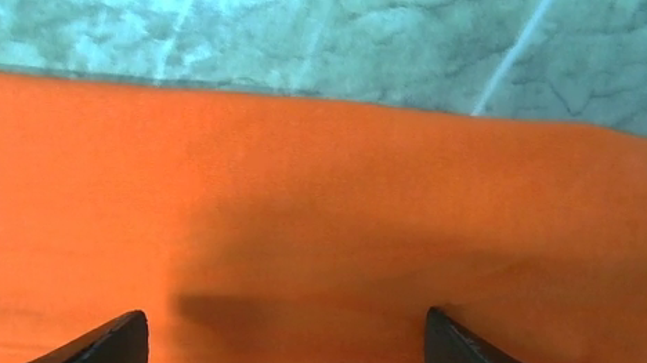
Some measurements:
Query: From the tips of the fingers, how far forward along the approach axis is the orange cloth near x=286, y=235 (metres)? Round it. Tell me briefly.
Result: Something like 0.02 meters.
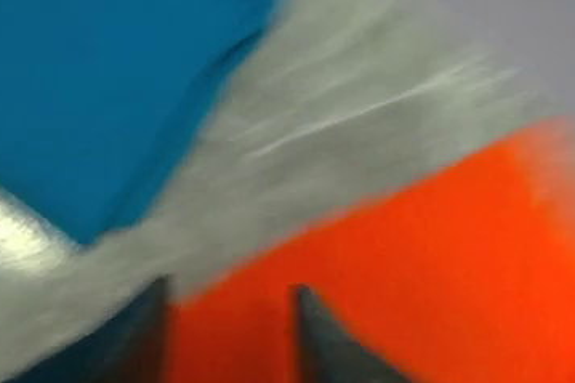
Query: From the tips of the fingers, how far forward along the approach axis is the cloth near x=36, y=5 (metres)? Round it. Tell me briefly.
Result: Something like 0.21 meters.
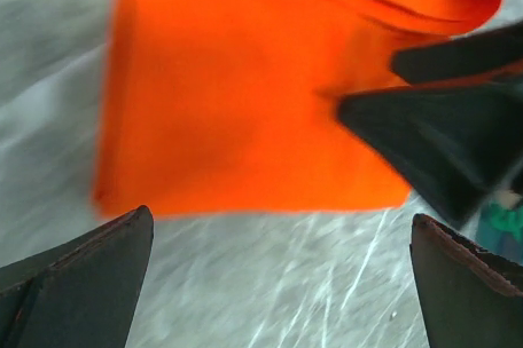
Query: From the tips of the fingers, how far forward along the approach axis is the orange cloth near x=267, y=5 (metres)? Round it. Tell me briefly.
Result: Something like 0.11 meters.
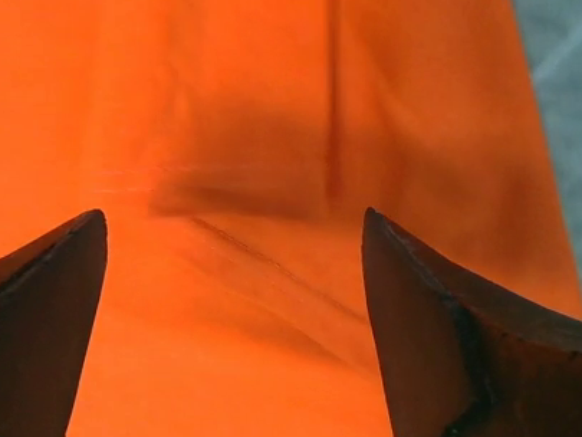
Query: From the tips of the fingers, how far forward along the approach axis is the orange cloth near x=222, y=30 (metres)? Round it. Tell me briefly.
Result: Something like 0.06 meters.
